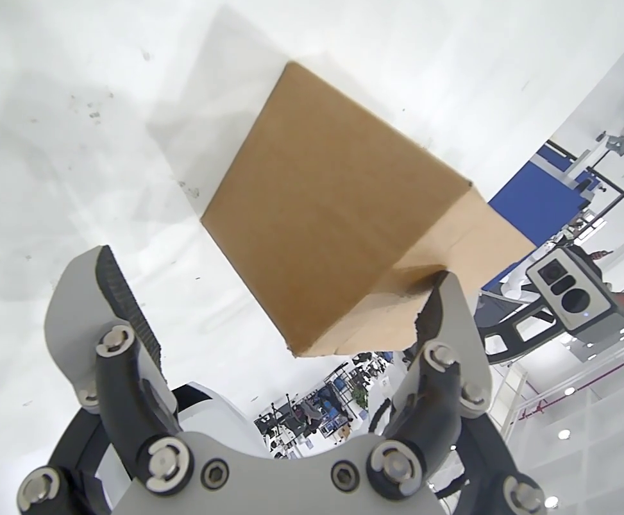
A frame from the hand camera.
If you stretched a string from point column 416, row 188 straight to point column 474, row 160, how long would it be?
About 12.1 inches
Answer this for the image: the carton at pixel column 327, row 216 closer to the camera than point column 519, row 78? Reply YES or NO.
YES
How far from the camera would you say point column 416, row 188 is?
About 3.7 inches
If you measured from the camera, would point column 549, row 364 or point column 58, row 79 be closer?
Point column 58, row 79
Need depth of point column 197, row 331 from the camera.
About 9.0 inches
